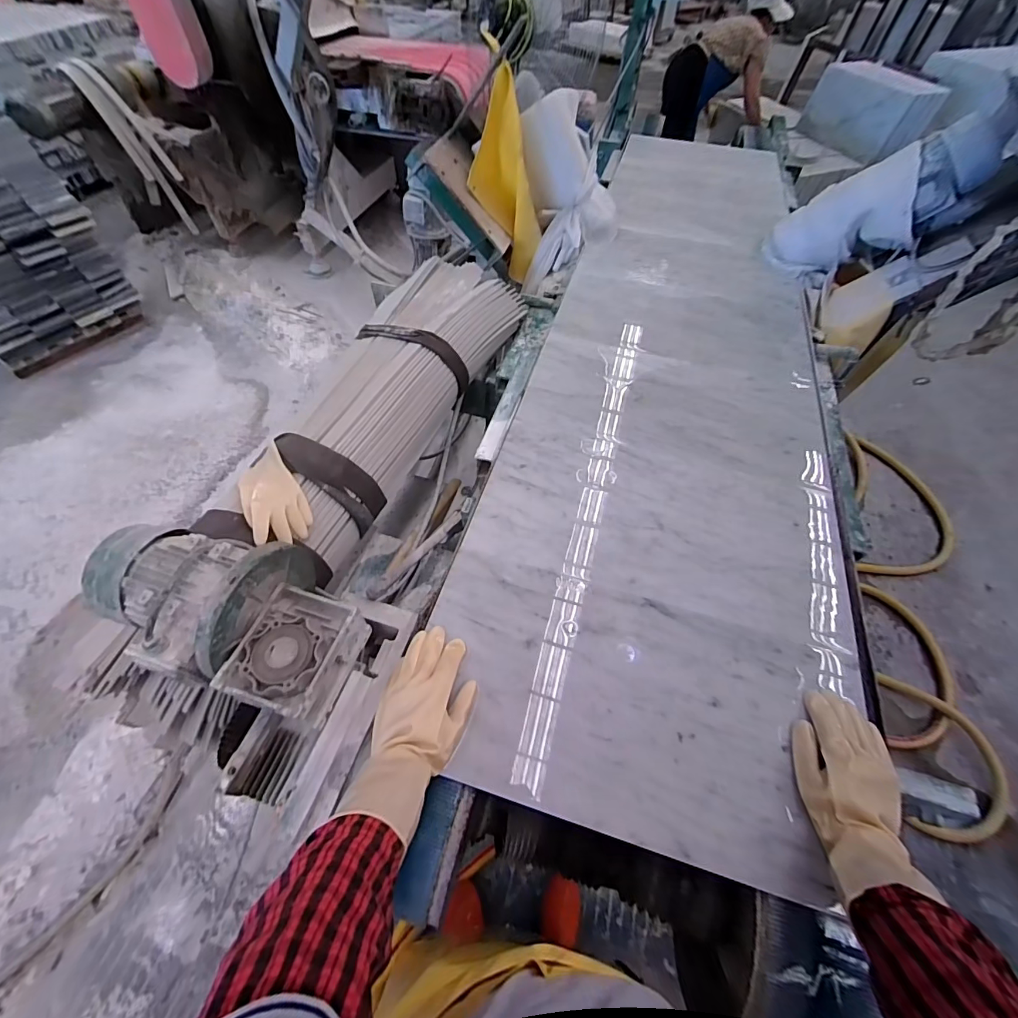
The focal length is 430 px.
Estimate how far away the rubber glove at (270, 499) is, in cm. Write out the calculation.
Edge pixels: (267, 445), (305, 540)
Actual span ≈ 19.8 cm
Span in pixels = √((305 - 267)² + (540 - 445)²) = 102 px
Depth = focal length × actual span / span in pixels = 430 × 19.8 / 102 = 83.5 cm
